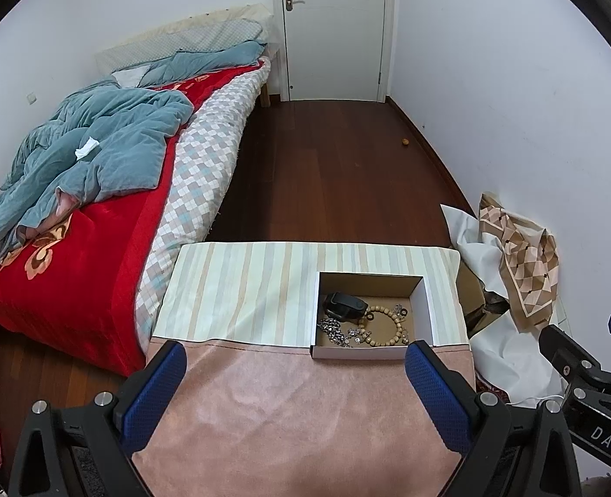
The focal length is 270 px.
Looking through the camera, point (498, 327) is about 0.676 m away.
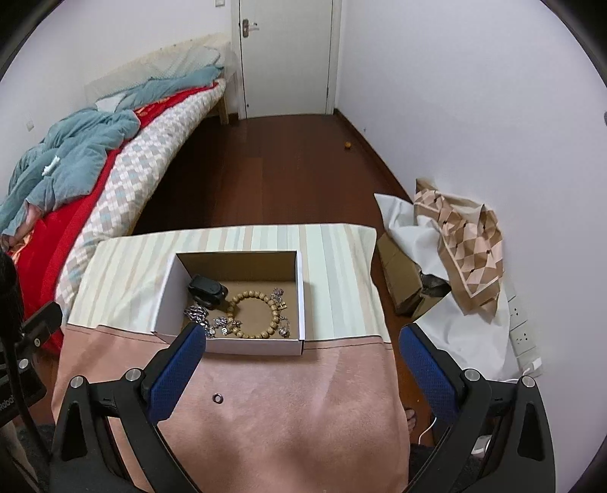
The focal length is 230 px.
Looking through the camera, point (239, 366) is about 0.275 m away.
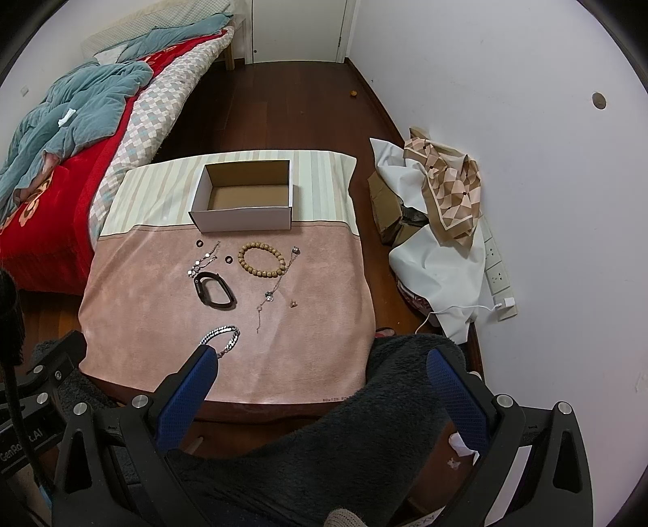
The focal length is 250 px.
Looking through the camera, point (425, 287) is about 0.757 m away.
